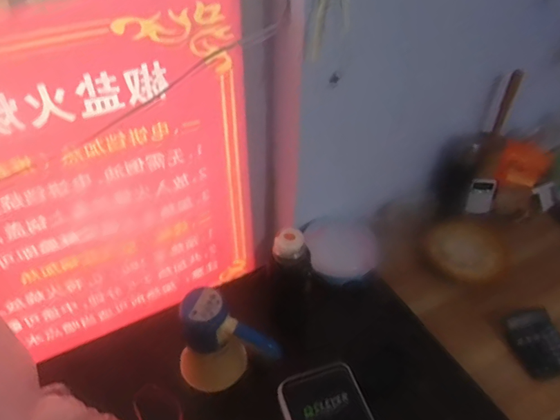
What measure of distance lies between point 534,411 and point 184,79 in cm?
101.1

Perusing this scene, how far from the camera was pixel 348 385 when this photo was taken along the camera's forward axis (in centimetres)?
85.3

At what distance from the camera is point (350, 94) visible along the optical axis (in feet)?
5.530

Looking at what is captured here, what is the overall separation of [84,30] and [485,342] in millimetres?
1028

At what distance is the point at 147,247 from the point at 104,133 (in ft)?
1.105

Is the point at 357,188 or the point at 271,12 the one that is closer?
the point at 271,12

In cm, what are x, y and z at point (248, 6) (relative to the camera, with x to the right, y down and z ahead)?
(-5.6, -36.6, 81.8)

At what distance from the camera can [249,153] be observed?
1050 millimetres

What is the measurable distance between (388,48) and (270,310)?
101.5 cm

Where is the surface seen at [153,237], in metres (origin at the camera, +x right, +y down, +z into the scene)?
(-0.297, 0.066, 1.071)

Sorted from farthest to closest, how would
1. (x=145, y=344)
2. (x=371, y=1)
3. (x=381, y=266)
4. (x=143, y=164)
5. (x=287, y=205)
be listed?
(x=371, y=1), (x=381, y=266), (x=287, y=205), (x=145, y=344), (x=143, y=164)

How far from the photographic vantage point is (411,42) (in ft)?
4.863

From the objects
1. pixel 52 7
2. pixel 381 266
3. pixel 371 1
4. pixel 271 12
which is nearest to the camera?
pixel 52 7

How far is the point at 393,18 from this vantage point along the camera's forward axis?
4.749ft

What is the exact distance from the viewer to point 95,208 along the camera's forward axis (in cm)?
94.8

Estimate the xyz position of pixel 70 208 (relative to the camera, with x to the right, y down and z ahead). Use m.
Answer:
(-0.425, -0.003, 0.922)

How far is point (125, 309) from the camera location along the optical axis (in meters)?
1.176

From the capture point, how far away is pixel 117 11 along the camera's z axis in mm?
728

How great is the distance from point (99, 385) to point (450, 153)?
3.311 ft

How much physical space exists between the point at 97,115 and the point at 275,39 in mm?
354

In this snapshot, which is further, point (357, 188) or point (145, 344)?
point (357, 188)

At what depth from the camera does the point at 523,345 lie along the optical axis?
1.030 m

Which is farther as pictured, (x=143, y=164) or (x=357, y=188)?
(x=357, y=188)
